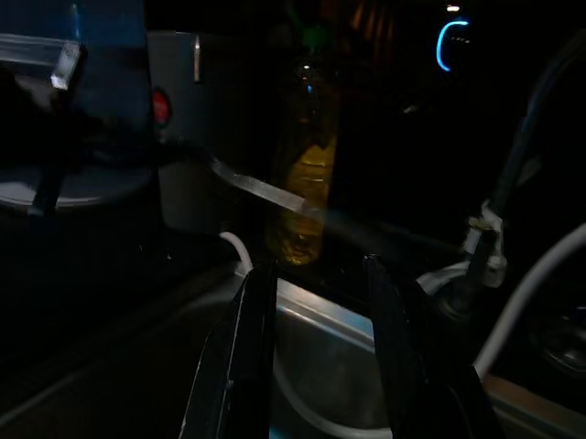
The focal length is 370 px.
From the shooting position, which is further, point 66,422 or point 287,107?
point 287,107

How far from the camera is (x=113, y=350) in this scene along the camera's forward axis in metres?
0.337

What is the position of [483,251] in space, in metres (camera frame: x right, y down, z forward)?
(0.159, 0.034, 0.310)

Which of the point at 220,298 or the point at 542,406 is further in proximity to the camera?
the point at 220,298

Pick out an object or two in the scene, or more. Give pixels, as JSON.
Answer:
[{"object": "yellow bottle", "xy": [306, 210]}]

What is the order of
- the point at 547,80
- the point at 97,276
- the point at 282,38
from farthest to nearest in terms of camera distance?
the point at 282,38, the point at 97,276, the point at 547,80

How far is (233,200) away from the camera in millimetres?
488

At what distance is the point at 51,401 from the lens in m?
0.292

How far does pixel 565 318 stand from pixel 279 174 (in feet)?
1.121

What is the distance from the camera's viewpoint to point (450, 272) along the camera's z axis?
34.0 centimetres

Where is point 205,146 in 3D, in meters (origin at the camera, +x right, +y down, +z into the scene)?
(-0.107, -0.077, 0.439)

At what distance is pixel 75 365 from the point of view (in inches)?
12.22

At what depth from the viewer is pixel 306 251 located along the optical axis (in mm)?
457

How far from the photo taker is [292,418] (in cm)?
39.3

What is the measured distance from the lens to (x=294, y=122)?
1.376 ft

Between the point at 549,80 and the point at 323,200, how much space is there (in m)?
0.235

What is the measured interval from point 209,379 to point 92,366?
1.047 ft

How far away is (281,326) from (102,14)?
489 millimetres
